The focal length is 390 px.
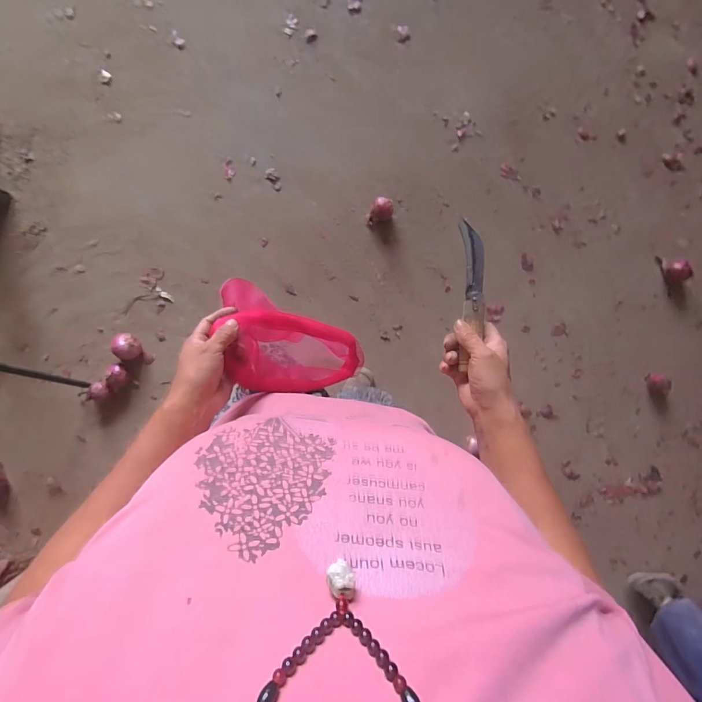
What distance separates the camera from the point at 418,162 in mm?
1362

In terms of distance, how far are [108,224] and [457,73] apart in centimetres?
131.3

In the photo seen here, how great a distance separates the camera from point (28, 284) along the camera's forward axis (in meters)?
1.305

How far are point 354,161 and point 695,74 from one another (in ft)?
4.012

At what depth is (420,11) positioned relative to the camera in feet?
4.337

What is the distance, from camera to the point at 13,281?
1294 mm

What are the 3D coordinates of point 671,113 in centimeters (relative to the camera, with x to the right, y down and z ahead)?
(111.5, -82.8, 134.4)

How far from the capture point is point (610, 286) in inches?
55.34

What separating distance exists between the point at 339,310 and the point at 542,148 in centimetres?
91.3

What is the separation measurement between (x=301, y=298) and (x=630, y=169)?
125.4 centimetres

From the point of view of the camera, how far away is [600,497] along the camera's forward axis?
1445 millimetres

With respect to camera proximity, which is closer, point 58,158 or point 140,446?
point 140,446

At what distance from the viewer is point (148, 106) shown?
129.5 centimetres

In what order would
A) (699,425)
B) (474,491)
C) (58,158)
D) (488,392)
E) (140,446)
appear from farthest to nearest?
(699,425) → (58,158) → (488,392) → (140,446) → (474,491)

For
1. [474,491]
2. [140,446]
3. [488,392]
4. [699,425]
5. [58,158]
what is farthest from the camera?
[699,425]

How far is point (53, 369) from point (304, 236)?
97.8 cm

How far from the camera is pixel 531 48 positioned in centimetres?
136.3

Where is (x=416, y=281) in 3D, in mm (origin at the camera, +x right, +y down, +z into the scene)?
(237, -250, 1396)

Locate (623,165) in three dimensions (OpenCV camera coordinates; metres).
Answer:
(0.972, -0.660, 1.377)

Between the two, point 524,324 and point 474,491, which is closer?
point 474,491

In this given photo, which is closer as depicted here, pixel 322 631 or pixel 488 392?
pixel 322 631

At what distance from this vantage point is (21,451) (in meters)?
1.356

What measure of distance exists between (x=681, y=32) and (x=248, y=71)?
4.997 ft
